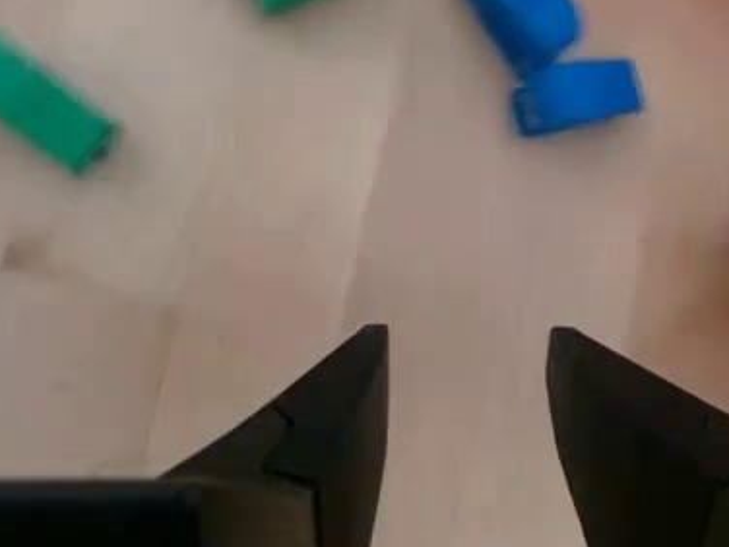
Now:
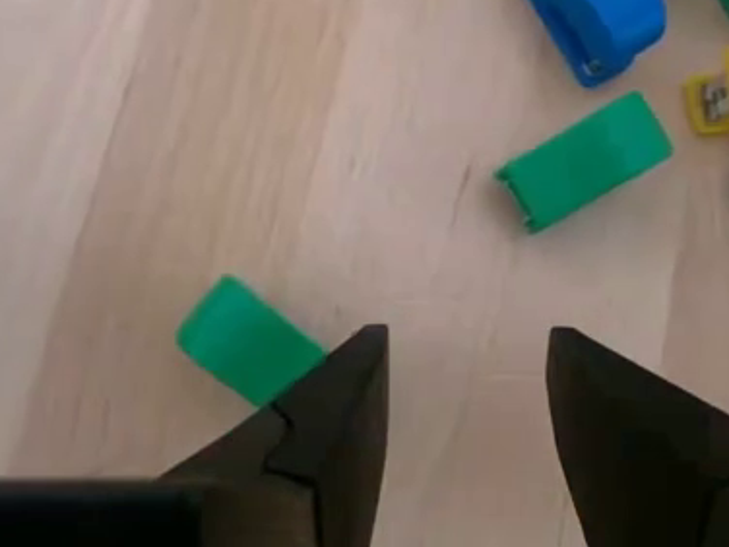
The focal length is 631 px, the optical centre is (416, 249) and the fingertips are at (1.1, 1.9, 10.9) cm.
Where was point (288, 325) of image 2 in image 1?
[63, 90]
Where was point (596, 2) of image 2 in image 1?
out of view
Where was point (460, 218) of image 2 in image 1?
[210, 7]
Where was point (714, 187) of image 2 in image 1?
out of view
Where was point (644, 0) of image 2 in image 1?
out of view
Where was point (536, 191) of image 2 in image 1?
out of view
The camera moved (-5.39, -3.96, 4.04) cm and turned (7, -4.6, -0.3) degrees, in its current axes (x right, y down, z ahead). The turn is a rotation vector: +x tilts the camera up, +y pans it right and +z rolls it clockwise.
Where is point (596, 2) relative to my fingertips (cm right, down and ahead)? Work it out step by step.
In image 1: out of view, so can't triangulate
Depth by eye: about 14.5 cm
Right of the camera = (x - centre x) * depth / focal length = (596 - 416) * 14.5 / 631 = 4.1 cm
Down from the camera = (y - centre y) * depth / focal length = (2 - 249) * 14.5 / 631 = -5.7 cm
From the fingertips = (right, down, depth) - fingertips = (4.1, -5.7, 14.5) - (1.1, 1.9, 10.9) = (3.0, -7.6, 3.6) cm
Would closing now pinch that exact spot? no
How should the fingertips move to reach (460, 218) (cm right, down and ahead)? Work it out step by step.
In image 1: (210, 7)
Lens distortion: small
Corrected for the turn = (210, 7) rotated by (-7, 4.6, 0.3) degrees = (272, 95)
Parallax in x = 272 - 460 = -188 px
Pixels from centre = 272 - 416 = -144 px
Depth = (focal length * move right - pixels from centre * move ahead) / parallax = (631 * (-5.39) - (-144) * 4.04) / (-188) = (-3401.09 - (-581.76)) / (-188) = -2819.33 / (-188) = 15.0 cm
Right of the camera = (x - centre x) * depth / focal length = (460 - 416) * 15.0 / 631 = 1.0 cm
Down from the camera = (y - centre y) * depth / focal length = (218 - 249) * 15.0 / 631 = -0.7 cm
From the fingertips = (right, down, depth) - fingertips = (1.0, -0.7, 15.0) - (1.1, 1.9, 10.9) = (-0.1, -2.6, 4.1) cm
Would closing now pinch that exact spot? no
